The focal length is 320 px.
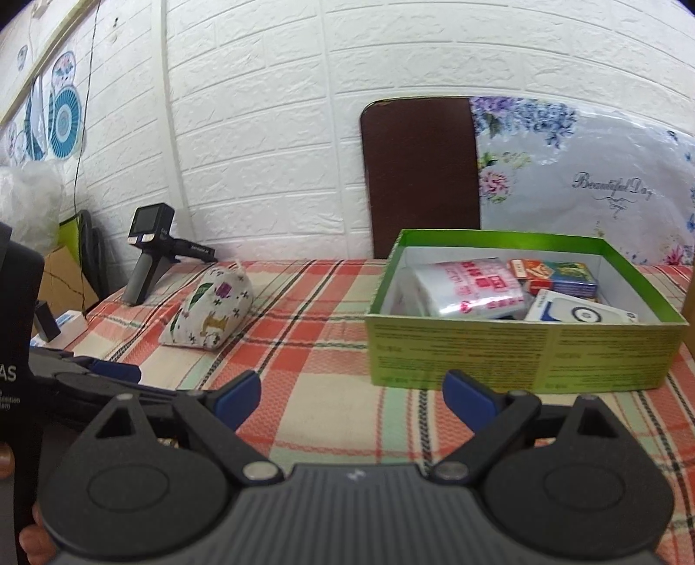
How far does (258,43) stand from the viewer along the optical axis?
1.308 feet

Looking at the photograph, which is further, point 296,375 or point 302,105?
point 302,105

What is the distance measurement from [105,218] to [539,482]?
0.93 meters

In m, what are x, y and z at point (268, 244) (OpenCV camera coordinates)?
(-0.161, -0.103, 0.576)

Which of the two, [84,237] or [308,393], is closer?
[308,393]

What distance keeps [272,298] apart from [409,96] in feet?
1.17

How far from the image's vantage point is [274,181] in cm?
51.8

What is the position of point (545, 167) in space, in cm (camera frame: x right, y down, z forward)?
(28.0, -19.6, 38.9)

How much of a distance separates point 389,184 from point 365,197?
5.0cm

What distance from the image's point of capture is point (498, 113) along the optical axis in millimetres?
374

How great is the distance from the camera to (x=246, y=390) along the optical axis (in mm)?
114

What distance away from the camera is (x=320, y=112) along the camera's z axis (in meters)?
0.45

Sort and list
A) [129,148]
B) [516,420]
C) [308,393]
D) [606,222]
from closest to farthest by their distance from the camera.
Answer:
[516,420] → [308,393] → [606,222] → [129,148]

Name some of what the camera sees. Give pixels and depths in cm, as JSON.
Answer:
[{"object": "white-and-blue box", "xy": [581, 312], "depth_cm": 25.0}, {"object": "open green box", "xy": [512, 351], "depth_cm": 21.1}]

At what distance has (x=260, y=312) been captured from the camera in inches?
15.47

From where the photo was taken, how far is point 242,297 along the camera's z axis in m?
0.36

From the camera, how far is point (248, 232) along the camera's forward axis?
0.57 m

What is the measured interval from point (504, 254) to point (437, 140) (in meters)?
0.19
